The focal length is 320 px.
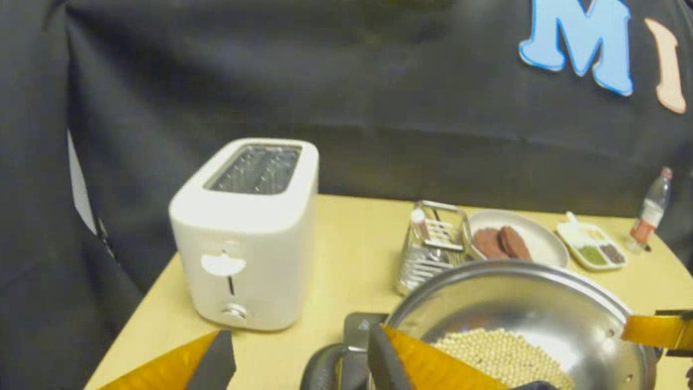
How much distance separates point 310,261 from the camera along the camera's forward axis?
396 mm

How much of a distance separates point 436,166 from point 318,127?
0.247 m

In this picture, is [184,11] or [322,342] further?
[184,11]

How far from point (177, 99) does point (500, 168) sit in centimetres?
65.6

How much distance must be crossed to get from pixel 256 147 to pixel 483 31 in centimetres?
48.8

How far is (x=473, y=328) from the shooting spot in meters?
0.291

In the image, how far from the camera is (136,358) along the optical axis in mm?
236

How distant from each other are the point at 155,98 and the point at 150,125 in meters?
0.061

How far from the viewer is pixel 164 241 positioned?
63.4 centimetres

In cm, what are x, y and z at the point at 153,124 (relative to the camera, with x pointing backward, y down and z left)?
(-50.5, -15.6, 35.9)

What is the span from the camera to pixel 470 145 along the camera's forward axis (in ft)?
1.939

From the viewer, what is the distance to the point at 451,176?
2.041ft

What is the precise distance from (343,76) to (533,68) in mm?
397

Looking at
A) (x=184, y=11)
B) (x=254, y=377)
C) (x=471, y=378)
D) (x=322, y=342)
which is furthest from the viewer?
(x=184, y=11)

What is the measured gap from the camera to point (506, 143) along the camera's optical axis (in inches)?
23.14

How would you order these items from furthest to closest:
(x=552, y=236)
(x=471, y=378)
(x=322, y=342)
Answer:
(x=552, y=236) → (x=322, y=342) → (x=471, y=378)

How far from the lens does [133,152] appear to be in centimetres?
52.0

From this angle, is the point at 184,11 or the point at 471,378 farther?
the point at 184,11

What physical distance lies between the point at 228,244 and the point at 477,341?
269mm

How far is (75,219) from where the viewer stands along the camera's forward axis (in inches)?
18.05

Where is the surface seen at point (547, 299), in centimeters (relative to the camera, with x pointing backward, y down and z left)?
(-28.6, 12.9, -23.3)

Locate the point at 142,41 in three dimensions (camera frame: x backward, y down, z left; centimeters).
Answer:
(-41.4, -32.0, 35.0)

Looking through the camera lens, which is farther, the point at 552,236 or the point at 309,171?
the point at 552,236
